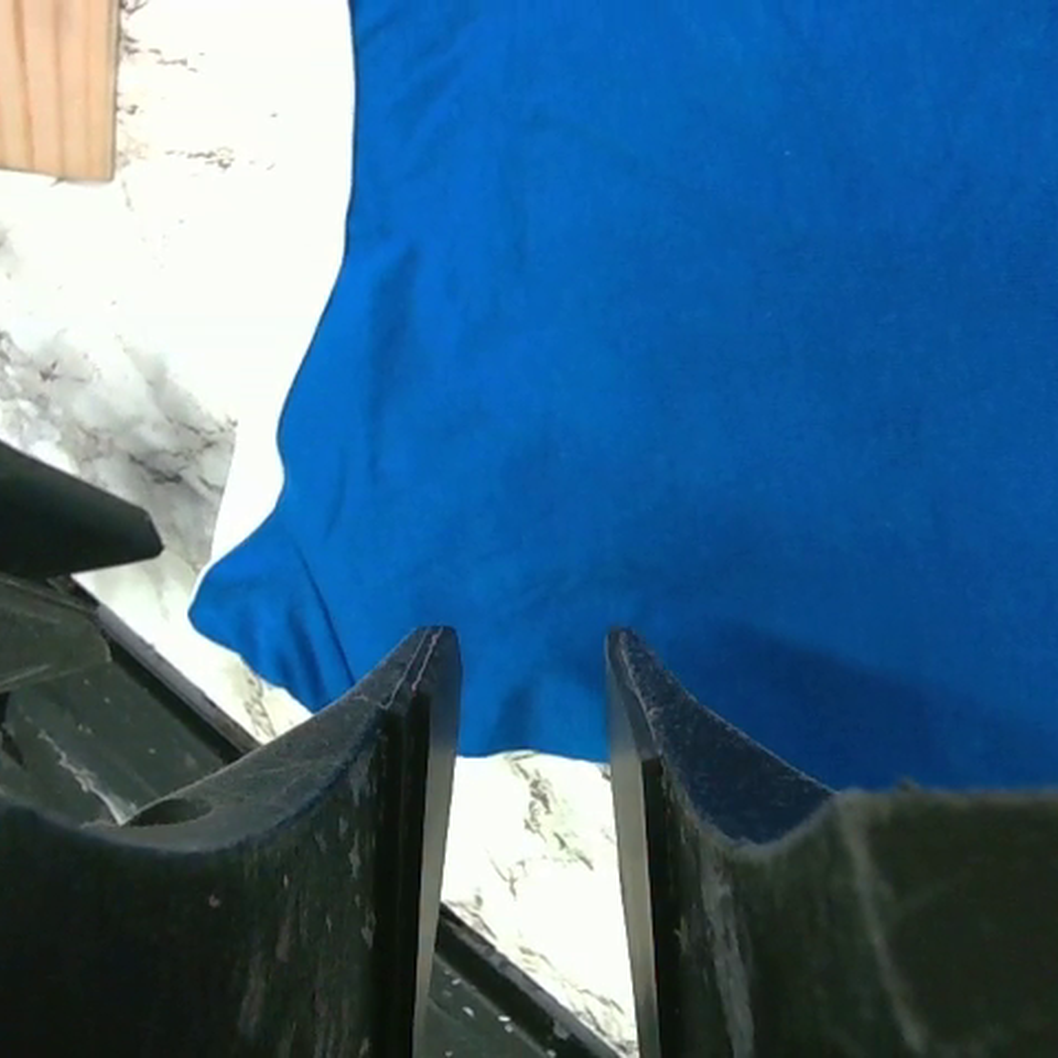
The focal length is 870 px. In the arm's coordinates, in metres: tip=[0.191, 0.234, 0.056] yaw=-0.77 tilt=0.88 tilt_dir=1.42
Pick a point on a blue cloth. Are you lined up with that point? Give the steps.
Blue cloth: pixel (801, 340)
Where the gripper would land, going straight down: (635, 603)
Error right in the picture ≈ 0.033 m
Error up in the picture ≈ 0.051 m
Picture right, in the arm's axes = (cos(yaw), sin(yaw)) = (cos(-0.77), sin(-0.77)) = (0.718, -0.696)
Picture up, in the arm's axes = (-sin(yaw), cos(yaw)) = (0.696, 0.718)
Move = error right × picture right + error up × picture up = 0.033 × (0.718, -0.696) + 0.051 × (0.696, 0.718) = (0.059, 0.014) m
New position = tip + move = (0.191, 0.234) + (0.059, 0.014) = (0.250, 0.248) m
Distance to move = √(0.059² + 0.014²) = 0.061 m
Lined up (within 0.02 m)? 0.061 ≥ 0.02, so no
